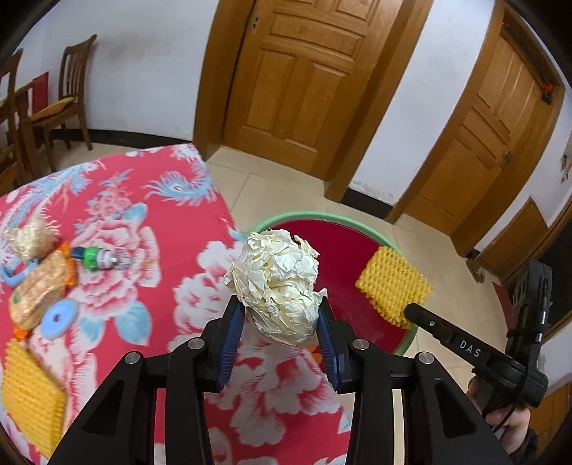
- Distance between the crumpled cream paper ball at (x=279, y=283) and point (x=188, y=224) please
- about 15.7cm
- What's the distance to the crumpled cream paper ball at (x=279, y=283) from the camera position?
- about 10.4cm
- Determine the distance from point (x=170, y=169) to point (x=311, y=310).
- about 28.2cm
- Tell me if point (x=311, y=310) is beyond 4.5cm from the camera. True or false?
- true
